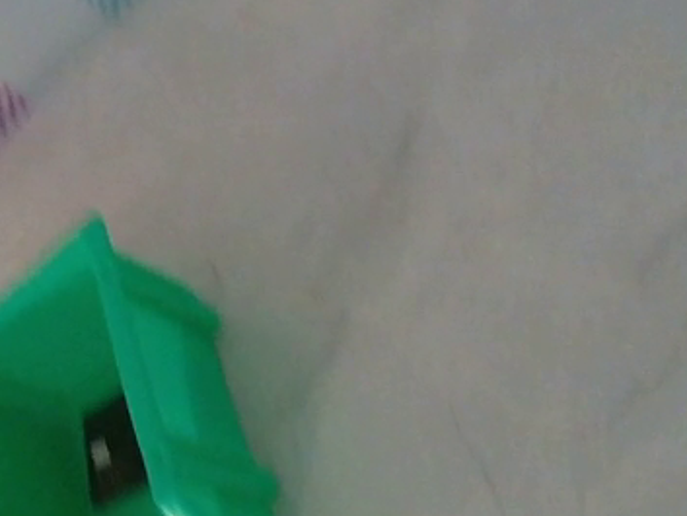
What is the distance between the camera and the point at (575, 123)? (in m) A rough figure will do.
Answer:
0.32 m
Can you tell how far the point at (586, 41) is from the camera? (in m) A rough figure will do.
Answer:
0.33 m
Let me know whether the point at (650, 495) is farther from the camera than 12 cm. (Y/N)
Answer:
Y
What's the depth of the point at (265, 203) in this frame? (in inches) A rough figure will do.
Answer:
15 in
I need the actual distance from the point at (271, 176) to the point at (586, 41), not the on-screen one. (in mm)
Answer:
157 mm
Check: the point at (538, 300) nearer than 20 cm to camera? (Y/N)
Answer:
N
